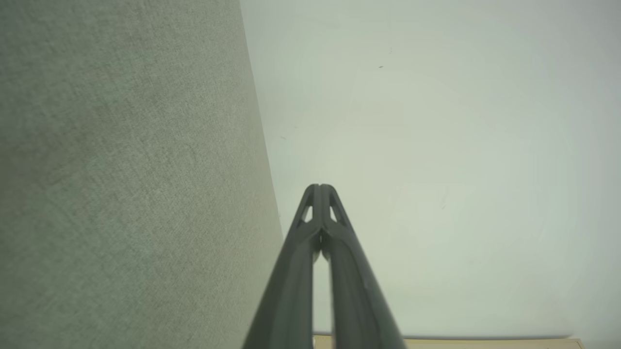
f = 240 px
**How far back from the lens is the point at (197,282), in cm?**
21.3 centimeters

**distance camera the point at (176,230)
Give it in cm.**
18.2 centimeters

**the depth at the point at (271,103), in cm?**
60.5 centimeters

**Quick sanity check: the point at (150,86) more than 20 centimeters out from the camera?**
no

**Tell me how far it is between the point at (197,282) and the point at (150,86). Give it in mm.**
170 millimeters

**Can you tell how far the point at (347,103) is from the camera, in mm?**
595 millimeters

